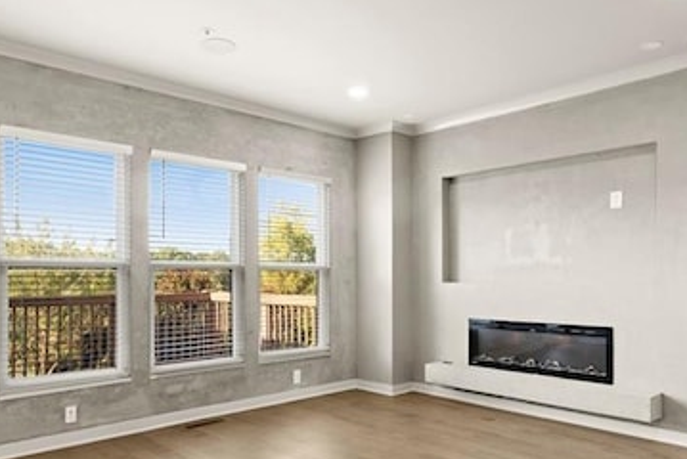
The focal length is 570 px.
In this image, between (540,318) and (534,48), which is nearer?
(534,48)

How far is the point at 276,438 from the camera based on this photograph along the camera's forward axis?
13.4ft

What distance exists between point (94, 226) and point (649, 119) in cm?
421

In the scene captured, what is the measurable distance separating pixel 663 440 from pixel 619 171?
2.07m

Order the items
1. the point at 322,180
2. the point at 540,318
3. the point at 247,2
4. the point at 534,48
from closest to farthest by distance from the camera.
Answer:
the point at 247,2, the point at 534,48, the point at 540,318, the point at 322,180

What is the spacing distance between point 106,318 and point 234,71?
6.96 ft

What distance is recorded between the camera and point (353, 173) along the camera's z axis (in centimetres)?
625

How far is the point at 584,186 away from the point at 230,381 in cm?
343

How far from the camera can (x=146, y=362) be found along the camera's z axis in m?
4.35

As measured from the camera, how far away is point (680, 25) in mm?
3767

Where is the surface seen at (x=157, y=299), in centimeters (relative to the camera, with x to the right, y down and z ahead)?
(-153, 58, 458)

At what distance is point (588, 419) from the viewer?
184 inches

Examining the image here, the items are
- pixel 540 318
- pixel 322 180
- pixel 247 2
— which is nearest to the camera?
pixel 247 2

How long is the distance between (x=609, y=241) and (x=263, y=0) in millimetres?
3218

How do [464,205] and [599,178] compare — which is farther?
[464,205]

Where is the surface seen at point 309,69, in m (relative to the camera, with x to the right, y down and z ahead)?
(-0.27, -1.18, 4.41)

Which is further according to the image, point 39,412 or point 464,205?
point 464,205

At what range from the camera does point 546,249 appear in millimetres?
5076

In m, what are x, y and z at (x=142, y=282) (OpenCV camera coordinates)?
(-1.58, 0.42, 4.37)

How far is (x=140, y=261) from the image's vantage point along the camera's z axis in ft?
14.4

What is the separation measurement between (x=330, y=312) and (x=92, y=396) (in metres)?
2.57

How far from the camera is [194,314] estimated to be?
4.84 metres

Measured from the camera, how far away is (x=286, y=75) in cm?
453
